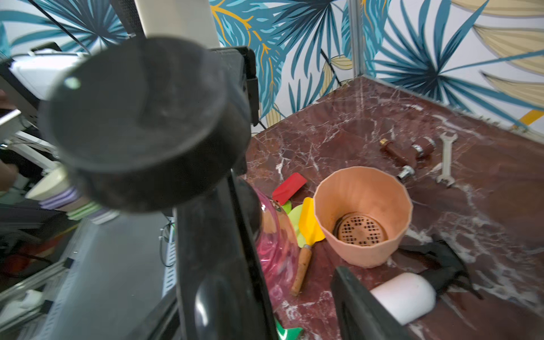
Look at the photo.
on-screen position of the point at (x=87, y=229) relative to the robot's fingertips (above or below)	above
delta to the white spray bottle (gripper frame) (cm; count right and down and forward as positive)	[18.8, 18.2, 10.1]
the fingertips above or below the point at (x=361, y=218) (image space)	below
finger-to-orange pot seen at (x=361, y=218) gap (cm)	34.3
